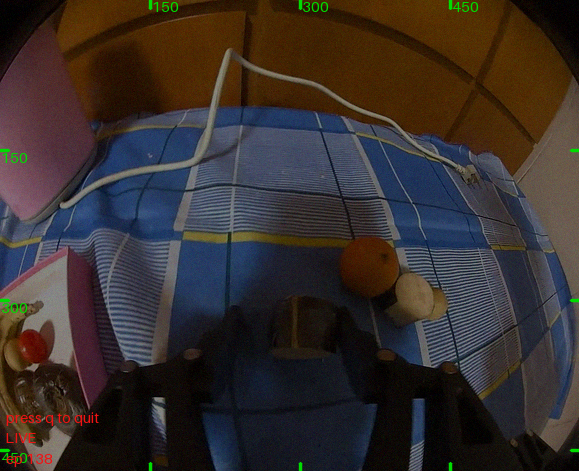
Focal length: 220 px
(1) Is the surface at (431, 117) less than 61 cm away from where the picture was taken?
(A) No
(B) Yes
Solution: B
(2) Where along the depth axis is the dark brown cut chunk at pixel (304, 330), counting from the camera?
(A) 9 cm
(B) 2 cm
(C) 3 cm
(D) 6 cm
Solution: A
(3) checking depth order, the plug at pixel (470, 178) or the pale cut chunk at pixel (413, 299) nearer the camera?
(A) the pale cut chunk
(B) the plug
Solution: A
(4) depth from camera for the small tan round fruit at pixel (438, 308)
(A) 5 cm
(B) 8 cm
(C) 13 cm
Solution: C
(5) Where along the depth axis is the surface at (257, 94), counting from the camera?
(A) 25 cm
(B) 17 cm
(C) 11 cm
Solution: A
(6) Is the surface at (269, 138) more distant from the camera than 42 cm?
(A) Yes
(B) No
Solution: B
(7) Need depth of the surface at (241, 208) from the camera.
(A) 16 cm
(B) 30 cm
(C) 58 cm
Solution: A
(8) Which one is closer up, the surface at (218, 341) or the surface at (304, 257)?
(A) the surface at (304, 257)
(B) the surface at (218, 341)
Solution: B
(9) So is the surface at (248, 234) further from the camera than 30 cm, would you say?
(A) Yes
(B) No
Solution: B
